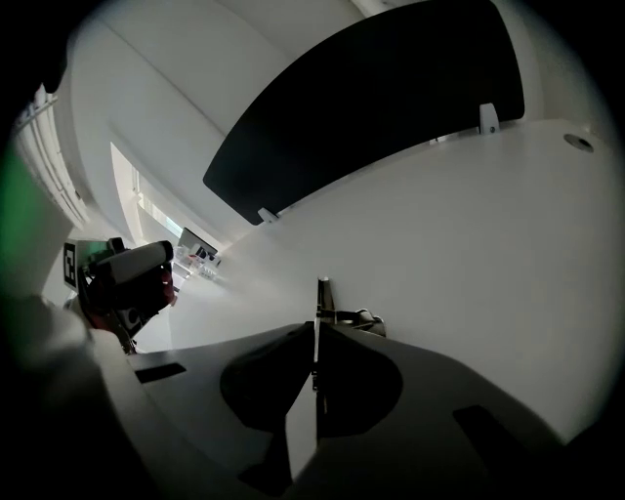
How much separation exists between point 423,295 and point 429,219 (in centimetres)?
9.2

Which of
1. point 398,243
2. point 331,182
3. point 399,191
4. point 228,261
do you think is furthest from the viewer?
point 228,261

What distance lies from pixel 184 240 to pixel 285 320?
0.828 metres

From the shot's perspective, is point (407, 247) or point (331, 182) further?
point (331, 182)

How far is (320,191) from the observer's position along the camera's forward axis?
0.372 m

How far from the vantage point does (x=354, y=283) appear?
0.170 m

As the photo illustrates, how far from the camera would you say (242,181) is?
1.170 ft

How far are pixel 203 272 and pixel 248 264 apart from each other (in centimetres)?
26.9

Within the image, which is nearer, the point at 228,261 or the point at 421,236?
the point at 421,236

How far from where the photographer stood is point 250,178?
1.138ft

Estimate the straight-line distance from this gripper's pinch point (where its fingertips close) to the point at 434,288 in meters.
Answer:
0.120

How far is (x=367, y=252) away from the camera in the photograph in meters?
0.183

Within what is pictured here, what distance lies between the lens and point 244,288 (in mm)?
337

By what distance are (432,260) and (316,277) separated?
0.489 ft

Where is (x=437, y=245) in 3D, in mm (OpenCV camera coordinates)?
(130, -3, 129)

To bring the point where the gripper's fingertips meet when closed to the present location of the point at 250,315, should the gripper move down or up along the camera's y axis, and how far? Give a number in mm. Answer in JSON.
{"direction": "down", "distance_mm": 79}

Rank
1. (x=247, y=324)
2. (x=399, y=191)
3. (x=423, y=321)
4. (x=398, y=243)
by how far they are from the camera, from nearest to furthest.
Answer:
(x=423, y=321) < (x=398, y=243) < (x=399, y=191) < (x=247, y=324)

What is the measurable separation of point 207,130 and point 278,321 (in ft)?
1.936

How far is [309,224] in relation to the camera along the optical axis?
316 millimetres

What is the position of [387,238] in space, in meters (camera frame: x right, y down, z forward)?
(0.093, -0.013, 0.176)

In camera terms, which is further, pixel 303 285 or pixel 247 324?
pixel 247 324

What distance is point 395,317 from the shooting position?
0.400 ft

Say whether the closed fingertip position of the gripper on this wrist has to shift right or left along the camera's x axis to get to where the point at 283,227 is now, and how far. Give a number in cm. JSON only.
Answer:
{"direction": "left", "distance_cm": 7.5}

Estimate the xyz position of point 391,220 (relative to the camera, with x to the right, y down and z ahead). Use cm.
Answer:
(10.5, -3.9, 18.6)

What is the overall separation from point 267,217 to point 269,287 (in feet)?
0.814

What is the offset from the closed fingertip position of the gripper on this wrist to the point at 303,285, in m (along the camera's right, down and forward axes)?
(-0.010, 0.004, 0.117)

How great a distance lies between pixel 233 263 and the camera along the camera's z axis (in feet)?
1.634
